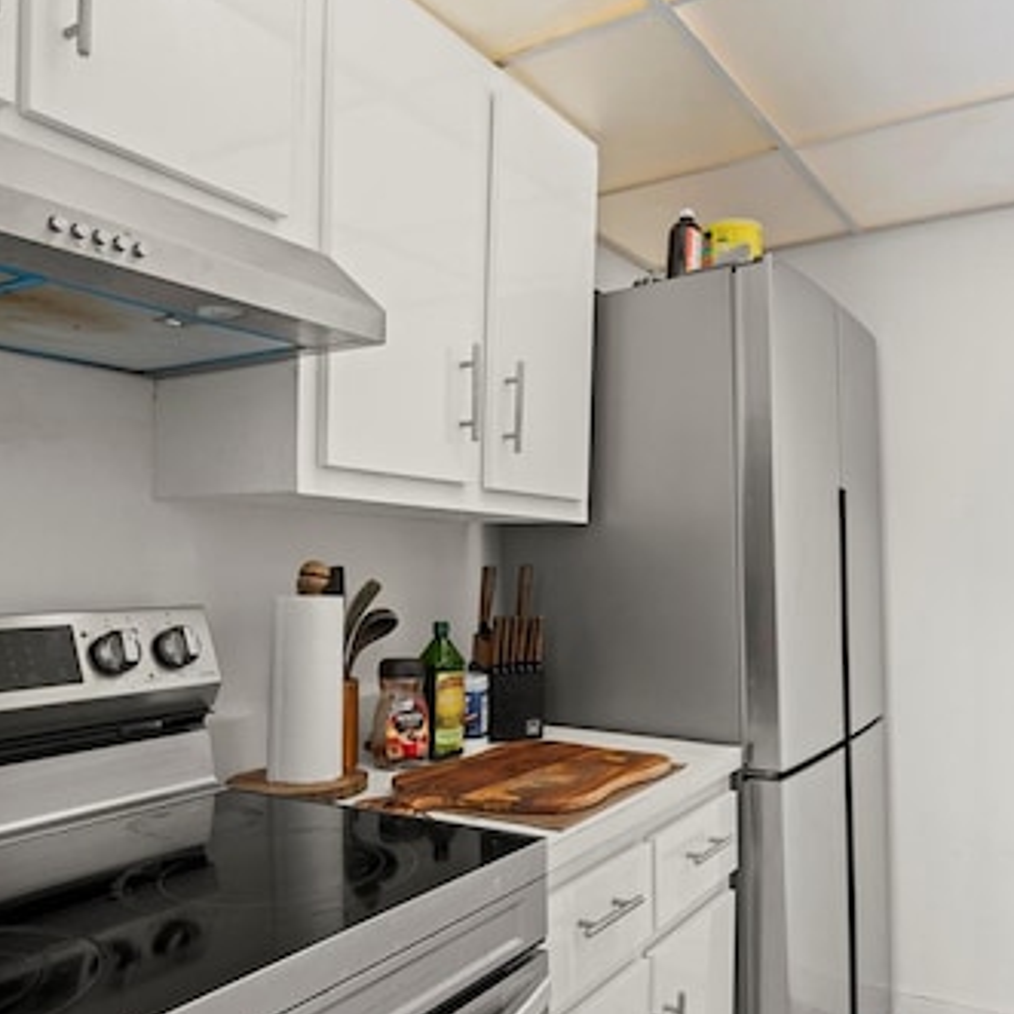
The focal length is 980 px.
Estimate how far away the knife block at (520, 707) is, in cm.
204.9
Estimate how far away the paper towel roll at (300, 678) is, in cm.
150.4
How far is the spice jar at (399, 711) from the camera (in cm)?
177.3
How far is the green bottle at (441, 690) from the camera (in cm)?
185.6
